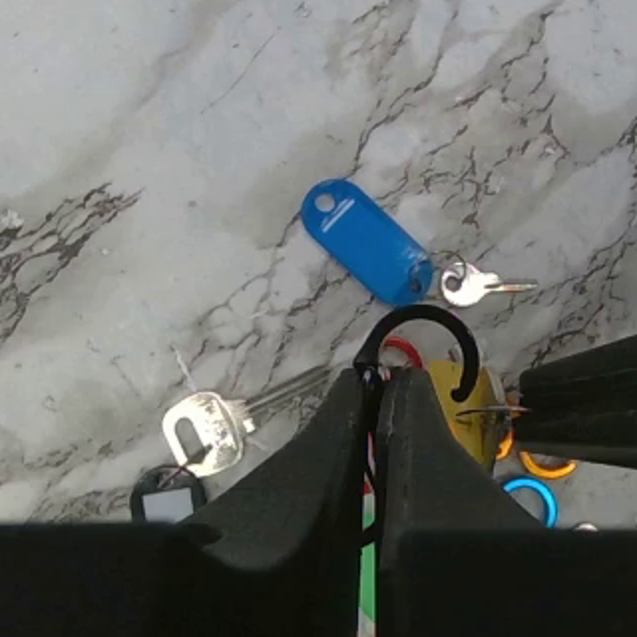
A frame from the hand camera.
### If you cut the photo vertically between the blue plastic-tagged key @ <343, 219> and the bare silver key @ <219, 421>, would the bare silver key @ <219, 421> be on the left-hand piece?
Yes

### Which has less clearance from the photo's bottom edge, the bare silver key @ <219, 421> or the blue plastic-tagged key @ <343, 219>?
The bare silver key

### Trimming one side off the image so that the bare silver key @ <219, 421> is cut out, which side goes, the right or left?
Left

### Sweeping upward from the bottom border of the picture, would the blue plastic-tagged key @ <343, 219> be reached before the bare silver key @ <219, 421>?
No

